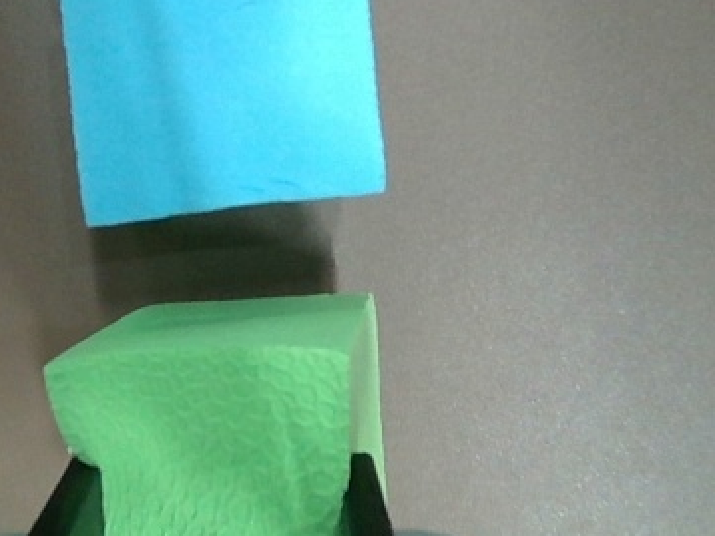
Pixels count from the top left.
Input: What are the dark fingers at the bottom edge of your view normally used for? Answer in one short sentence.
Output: They are used for grasping and holding objects.
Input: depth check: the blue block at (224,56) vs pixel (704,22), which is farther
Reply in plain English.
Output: My answer is pixel (704,22).
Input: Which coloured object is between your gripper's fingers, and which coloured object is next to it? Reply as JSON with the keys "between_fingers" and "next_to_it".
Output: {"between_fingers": "green block-like object", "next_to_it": "blue square object"}
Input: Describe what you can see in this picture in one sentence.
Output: A green, textured block-like object sits between dark gripper fingers, near a blue square object, over a plain grey-brown surface.
